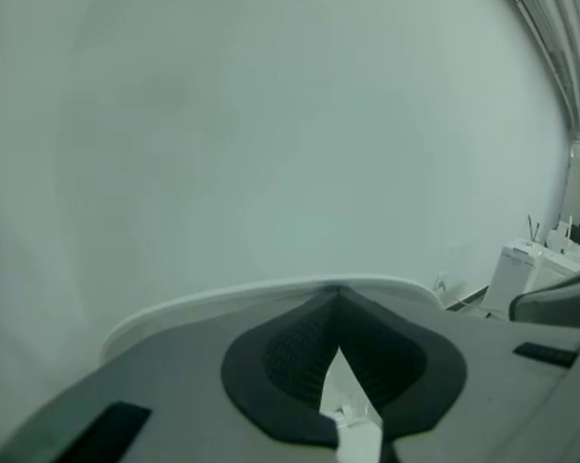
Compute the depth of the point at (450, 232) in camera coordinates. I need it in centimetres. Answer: It's roughly 71.8 centimetres from the lens.
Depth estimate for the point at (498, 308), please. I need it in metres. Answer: 0.548 metres, roughly.
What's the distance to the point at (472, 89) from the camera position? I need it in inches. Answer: Roughly 19.1 inches from the viewpoint.
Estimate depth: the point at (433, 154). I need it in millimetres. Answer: The depth is 555 millimetres.
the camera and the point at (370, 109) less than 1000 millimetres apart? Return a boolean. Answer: true
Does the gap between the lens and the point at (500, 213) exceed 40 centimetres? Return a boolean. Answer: true
